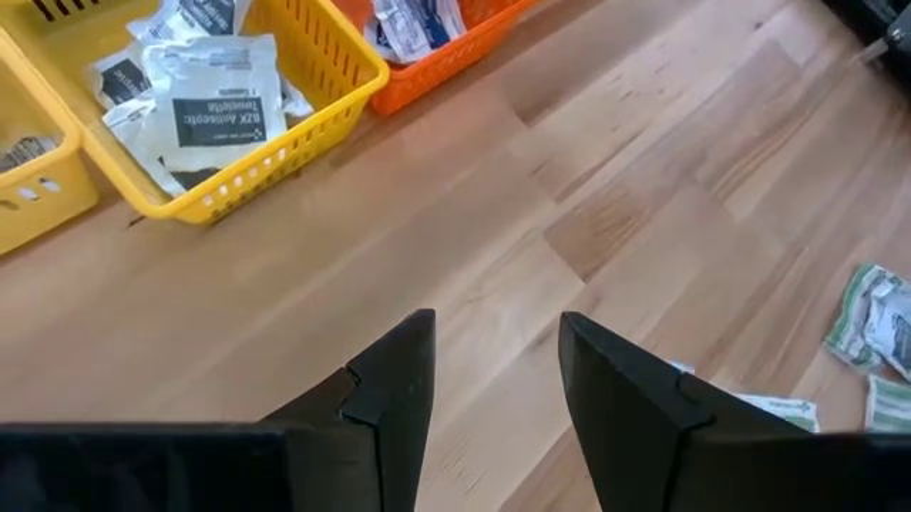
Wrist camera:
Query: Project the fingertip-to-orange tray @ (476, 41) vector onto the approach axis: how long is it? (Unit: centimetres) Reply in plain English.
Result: Around 16.9 cm to go.
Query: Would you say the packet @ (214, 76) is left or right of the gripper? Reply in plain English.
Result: Hmm, left.
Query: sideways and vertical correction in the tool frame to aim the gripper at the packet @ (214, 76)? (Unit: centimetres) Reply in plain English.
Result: The gripper should go 11.6 cm left and 6.3 cm up.
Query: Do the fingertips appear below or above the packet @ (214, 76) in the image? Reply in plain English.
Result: The fingertips appear below the packet @ (214, 76) in the image.
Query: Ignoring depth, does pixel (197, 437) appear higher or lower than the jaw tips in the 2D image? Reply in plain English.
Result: Pixel (197, 437) is lower in the 2D image.
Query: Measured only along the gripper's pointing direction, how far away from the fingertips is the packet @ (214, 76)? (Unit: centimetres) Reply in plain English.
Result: That'd be 11.5 cm.
